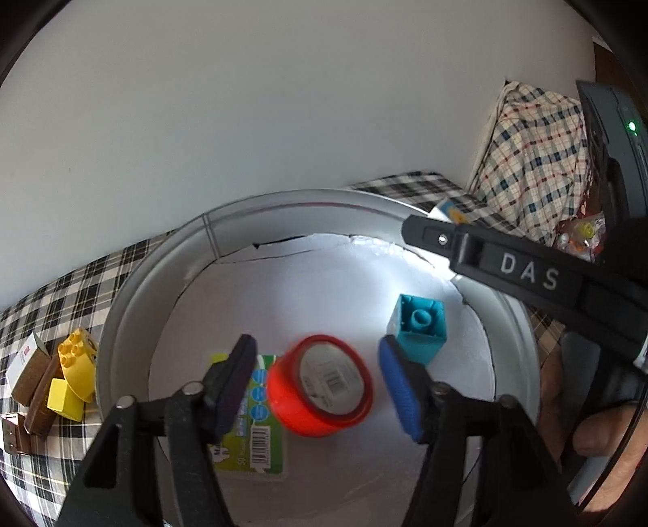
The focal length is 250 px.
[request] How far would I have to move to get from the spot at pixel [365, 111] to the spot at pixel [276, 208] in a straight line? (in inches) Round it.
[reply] 9 inches
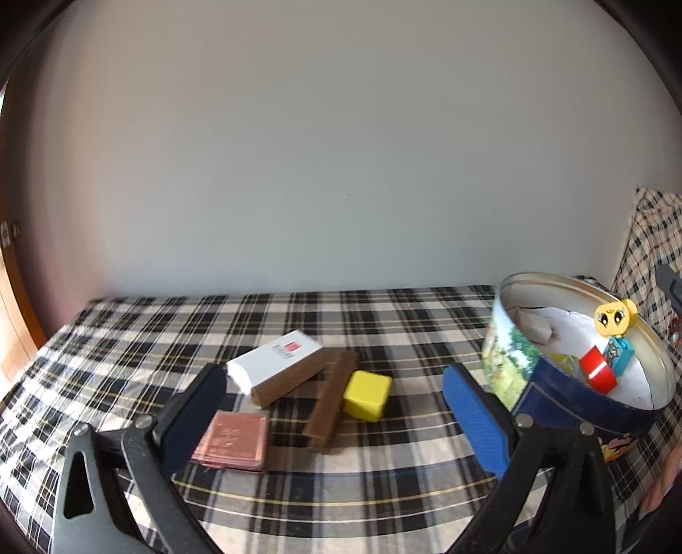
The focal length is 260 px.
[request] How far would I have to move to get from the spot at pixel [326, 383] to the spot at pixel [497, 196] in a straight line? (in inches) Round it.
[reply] 15 inches
